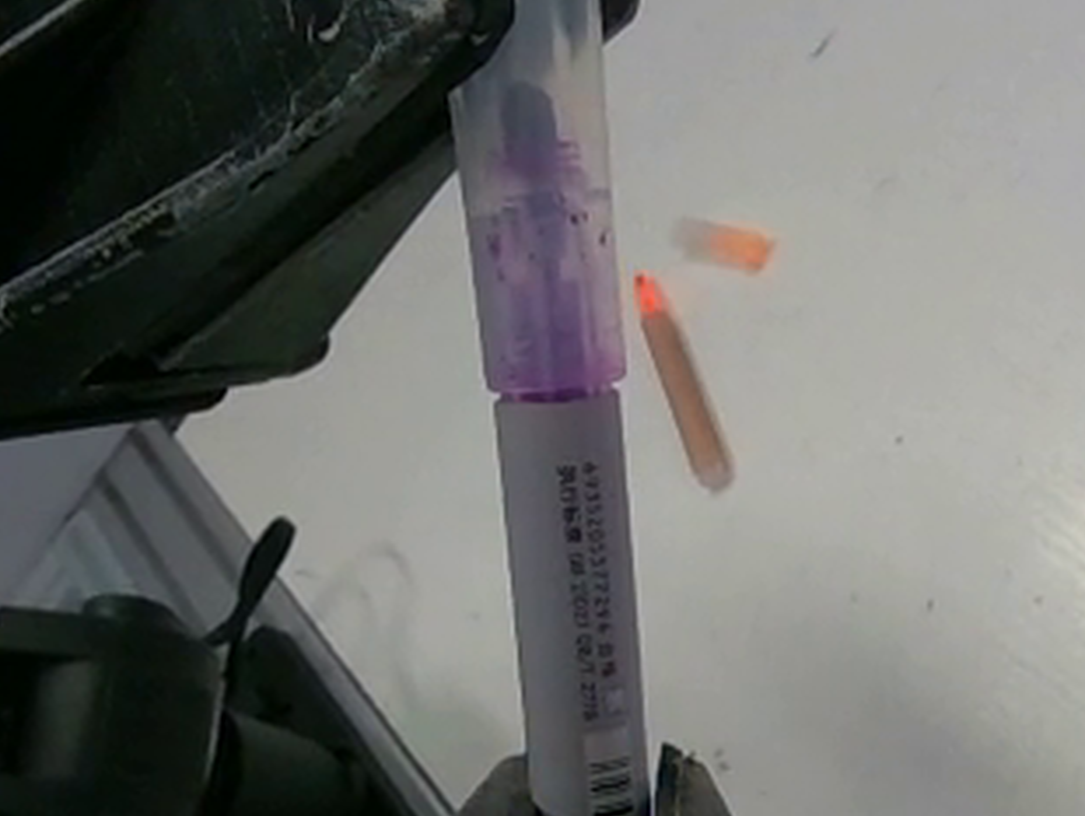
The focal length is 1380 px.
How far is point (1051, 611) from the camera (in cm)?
39.8
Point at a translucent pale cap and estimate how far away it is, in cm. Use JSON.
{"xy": [530, 117], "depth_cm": 11.0}
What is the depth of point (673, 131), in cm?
56.0
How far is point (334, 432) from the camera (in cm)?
62.8
